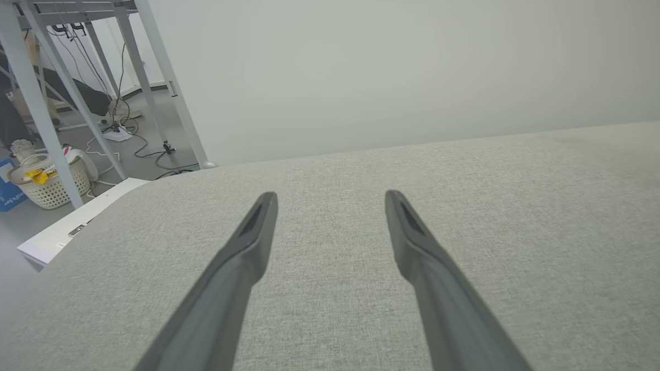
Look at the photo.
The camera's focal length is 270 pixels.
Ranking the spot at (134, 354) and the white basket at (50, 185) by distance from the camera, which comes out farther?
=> The white basket at (50, 185), I'd say.
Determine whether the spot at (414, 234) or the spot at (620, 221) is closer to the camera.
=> That would be the spot at (414, 234).
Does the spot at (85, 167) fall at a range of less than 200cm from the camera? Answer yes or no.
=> Yes
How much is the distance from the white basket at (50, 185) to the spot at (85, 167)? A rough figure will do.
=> Best guess: 15cm.
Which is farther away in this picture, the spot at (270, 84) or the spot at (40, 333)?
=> It would be the spot at (270, 84).
